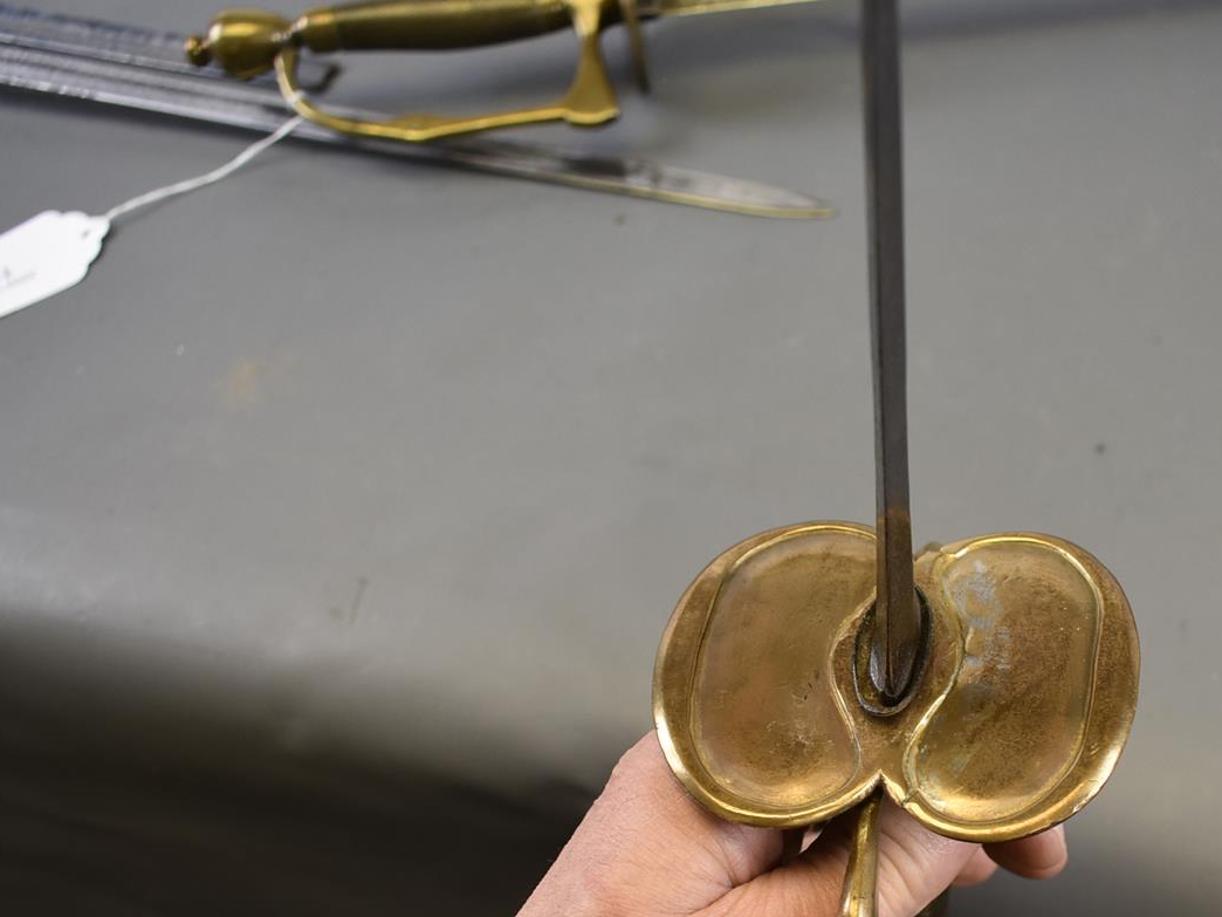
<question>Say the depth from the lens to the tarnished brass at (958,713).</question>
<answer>I'd say 26.4 centimeters.</answer>
